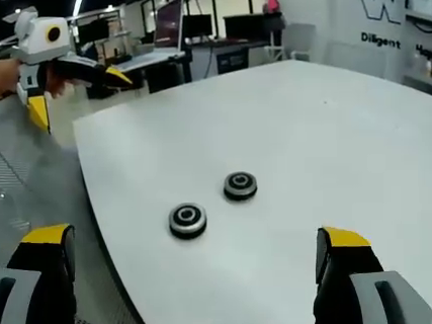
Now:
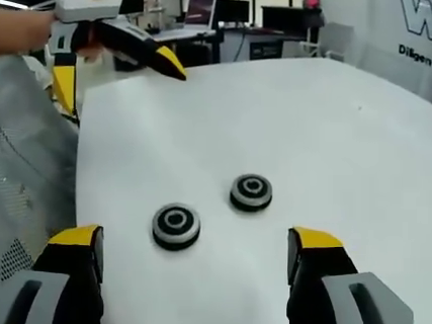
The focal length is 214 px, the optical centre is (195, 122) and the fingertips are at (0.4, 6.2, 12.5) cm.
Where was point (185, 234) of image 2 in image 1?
[196, 224]
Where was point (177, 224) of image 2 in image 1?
[188, 217]
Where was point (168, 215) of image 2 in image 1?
[180, 212]
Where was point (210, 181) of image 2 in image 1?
[205, 183]
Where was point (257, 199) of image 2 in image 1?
[245, 190]
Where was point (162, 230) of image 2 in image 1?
[177, 223]
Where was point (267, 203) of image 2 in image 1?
[254, 191]
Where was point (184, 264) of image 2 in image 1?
[197, 250]
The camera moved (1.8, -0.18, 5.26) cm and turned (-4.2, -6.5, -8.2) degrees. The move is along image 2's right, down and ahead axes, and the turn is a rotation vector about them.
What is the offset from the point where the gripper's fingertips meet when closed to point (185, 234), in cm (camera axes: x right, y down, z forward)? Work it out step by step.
Same point in image 1: (196, 224)
Lens distortion: too large to triangulate
Depth ≈ 15.8 cm
Right of the camera ≈ -0.8 cm
Down from the camera ≈ 9.2 cm
From the fingertips = (right, down, depth) - fingertips = (-0.8, 9.2, 15.8) - (0.4, 6.2, 12.5) = (-1.2, 3.0, 3.3) cm
Between the fingers? no
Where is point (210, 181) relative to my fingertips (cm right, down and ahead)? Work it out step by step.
Same point in image 1: (205, 183)
Lens distortion: too large to triangulate
Depth ≈ 23.6 cm
Right of the camera ≈ 1.7 cm
Down from the camera ≈ 6.8 cm
From the fingertips = (right, down, depth) - fingertips = (1.7, 6.8, 23.6) - (0.4, 6.2, 12.5) = (1.3, 0.6, 11.1) cm
Between the fingers? no
